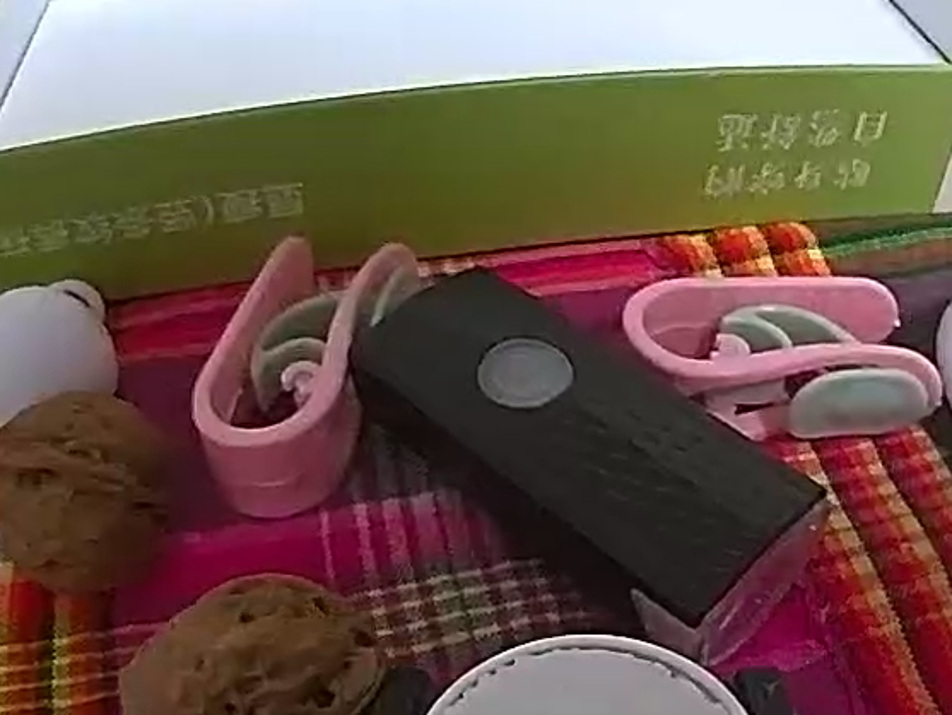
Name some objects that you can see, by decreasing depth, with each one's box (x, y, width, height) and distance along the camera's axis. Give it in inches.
- pink clip: [622, 275, 320, 165], 6.3 in
- pink clip: [191, 238, 226, 280], 5.5 in
- black rectangular device: [354, 269, 473, 393], 5.3 in

